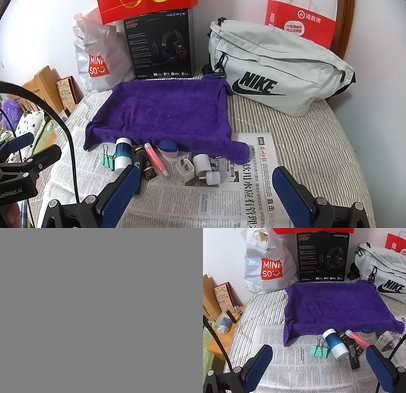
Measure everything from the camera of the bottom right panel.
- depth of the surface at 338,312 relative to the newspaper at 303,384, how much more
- 13.9 cm
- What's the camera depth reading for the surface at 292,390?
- 20.0 cm
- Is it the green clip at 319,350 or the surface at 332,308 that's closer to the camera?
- The green clip at 319,350
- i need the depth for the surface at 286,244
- 42.3 cm
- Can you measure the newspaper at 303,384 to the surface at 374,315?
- 30.6 cm
